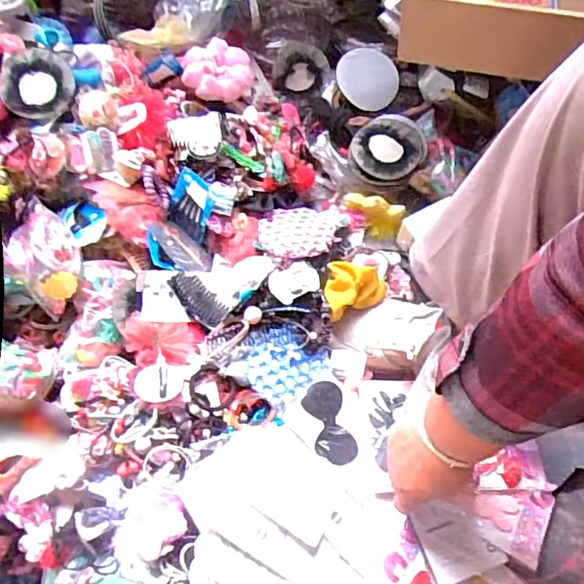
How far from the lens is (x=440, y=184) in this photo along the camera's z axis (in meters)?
0.772

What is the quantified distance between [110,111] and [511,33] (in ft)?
1.615

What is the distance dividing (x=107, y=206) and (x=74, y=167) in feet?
0.252

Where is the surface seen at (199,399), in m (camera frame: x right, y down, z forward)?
(-0.106, 0.122, 0.622)

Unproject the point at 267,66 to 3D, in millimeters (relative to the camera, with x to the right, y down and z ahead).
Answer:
(-42, -383, 927)

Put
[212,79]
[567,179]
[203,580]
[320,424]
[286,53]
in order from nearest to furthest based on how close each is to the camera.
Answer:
[567,179], [203,580], [320,424], [212,79], [286,53]

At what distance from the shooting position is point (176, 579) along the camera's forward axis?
525 millimetres

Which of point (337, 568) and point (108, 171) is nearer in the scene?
point (337, 568)

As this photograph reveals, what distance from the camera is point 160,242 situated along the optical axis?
2.272ft

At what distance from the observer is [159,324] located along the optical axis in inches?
25.72

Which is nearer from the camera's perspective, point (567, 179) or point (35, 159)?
point (567, 179)

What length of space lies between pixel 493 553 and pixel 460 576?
0.150 ft

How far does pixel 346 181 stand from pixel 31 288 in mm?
442

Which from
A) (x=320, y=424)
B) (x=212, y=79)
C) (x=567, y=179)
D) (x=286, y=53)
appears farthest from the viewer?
(x=286, y=53)

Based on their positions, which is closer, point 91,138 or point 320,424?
point 320,424

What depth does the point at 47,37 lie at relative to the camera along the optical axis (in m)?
0.786

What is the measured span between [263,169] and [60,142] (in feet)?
0.870

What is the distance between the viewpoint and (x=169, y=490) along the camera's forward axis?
0.558 m

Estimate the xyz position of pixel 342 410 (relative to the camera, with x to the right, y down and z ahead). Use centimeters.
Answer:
(5.7, 13.5, 62.0)

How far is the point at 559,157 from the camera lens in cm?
35.4

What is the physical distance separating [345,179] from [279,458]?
41.0 centimetres

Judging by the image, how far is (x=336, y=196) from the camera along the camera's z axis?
79.9 cm

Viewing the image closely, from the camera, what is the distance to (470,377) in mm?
397
